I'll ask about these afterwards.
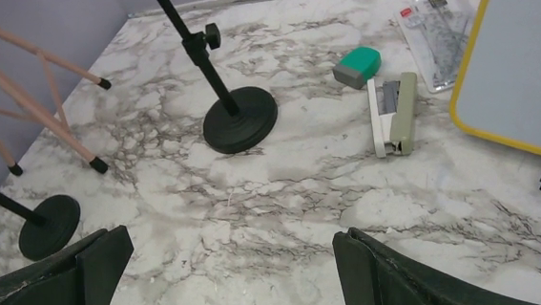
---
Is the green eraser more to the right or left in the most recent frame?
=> right
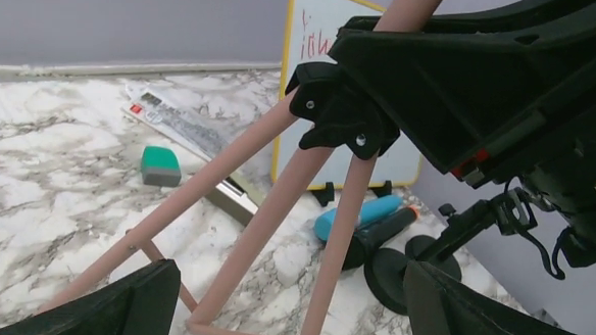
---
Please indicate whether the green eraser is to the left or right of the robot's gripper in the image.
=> left
